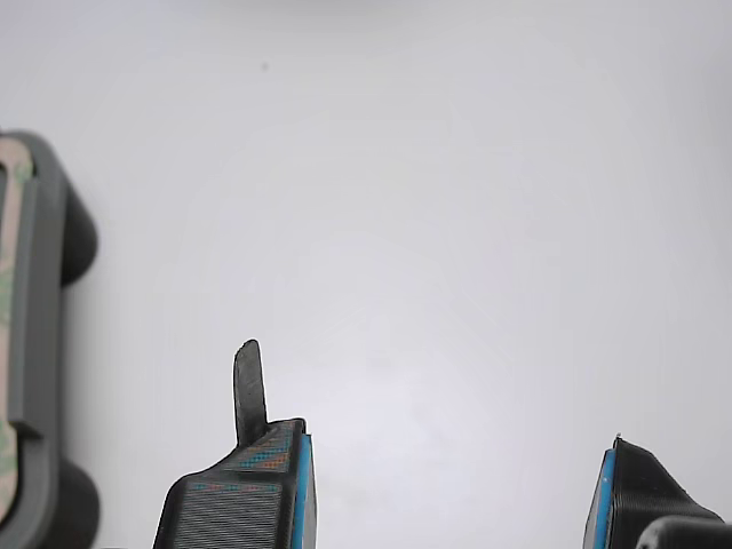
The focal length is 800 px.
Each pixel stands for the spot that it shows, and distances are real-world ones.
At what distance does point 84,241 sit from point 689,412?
25.6 cm

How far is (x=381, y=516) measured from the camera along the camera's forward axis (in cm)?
27.3

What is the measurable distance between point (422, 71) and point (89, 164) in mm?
163

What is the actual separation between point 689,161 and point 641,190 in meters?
0.03

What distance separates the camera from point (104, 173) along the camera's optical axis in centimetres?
33.9

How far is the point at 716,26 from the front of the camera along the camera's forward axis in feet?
1.24

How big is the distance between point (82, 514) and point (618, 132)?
0.928 feet

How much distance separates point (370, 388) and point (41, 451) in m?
0.13

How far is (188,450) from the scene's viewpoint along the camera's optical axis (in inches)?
11.20

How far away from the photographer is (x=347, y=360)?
0.30 metres

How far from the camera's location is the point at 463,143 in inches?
13.45

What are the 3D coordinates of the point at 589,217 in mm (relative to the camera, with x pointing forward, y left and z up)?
(325, -89, 32)

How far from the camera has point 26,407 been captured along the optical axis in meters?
0.22

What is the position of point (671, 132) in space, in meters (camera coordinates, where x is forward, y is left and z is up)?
(0.346, -0.140, 0.077)

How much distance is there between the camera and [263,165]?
338 millimetres

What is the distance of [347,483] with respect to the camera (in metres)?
0.28

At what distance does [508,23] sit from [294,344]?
0.20 meters

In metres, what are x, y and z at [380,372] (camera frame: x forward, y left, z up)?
(0.297, 0.000, -0.030)
